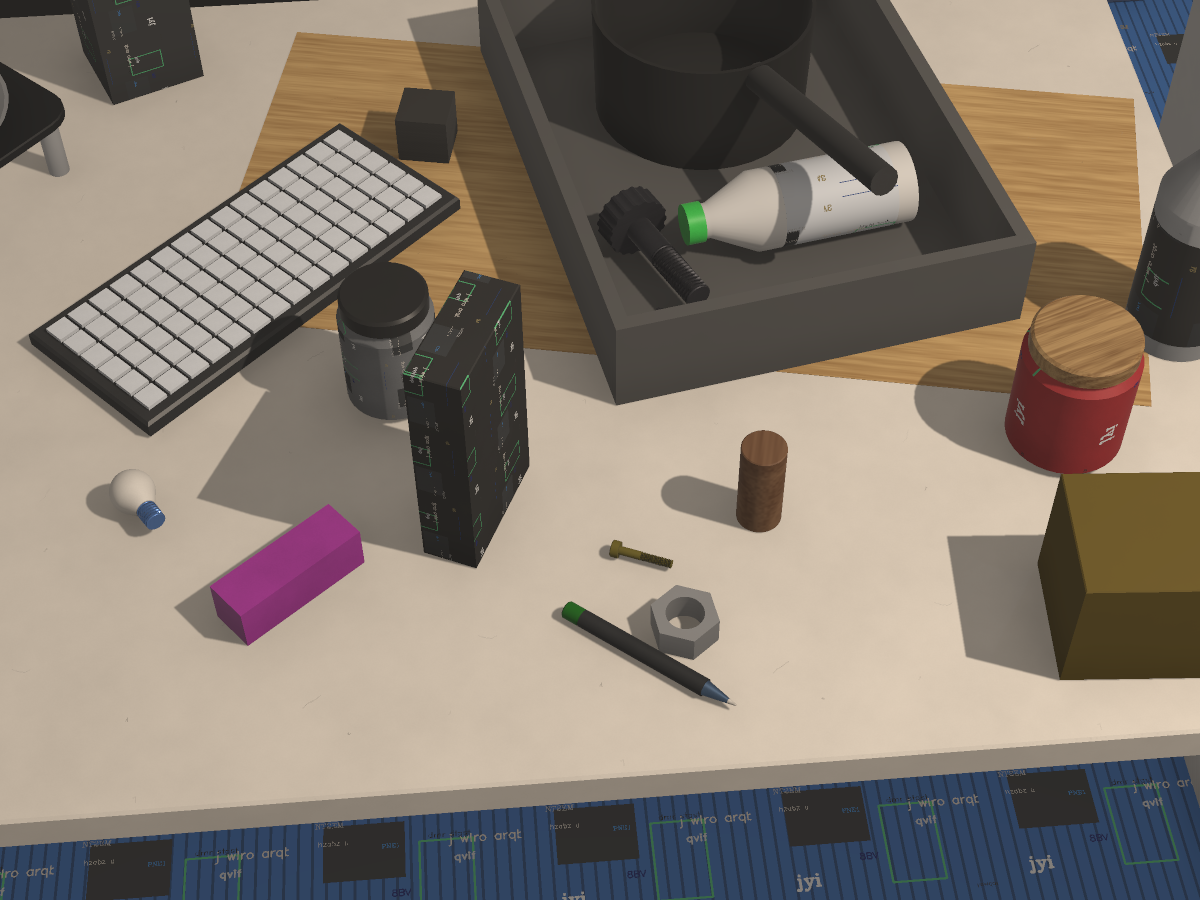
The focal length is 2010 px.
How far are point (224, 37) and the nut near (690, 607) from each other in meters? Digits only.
0.69
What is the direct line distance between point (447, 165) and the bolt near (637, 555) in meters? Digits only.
0.41
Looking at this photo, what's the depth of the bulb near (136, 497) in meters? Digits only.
1.30
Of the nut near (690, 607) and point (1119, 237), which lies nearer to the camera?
nut near (690, 607)
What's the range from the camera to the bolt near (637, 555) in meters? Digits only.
1.29
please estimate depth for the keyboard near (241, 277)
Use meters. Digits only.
1.44
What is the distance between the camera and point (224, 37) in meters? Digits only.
1.65
